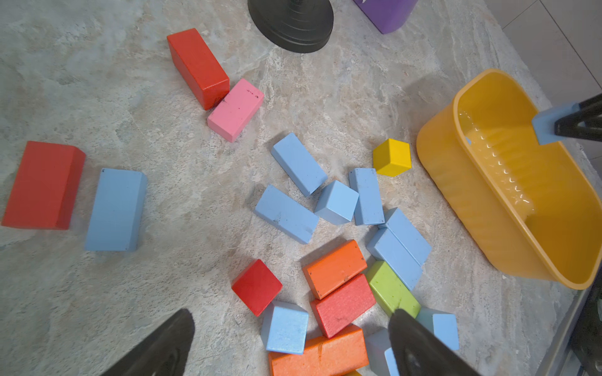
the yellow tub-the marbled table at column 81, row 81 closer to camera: The marbled table.
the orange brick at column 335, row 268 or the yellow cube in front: The orange brick.
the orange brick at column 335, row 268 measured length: 59 mm.
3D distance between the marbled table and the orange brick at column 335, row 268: 273 mm.
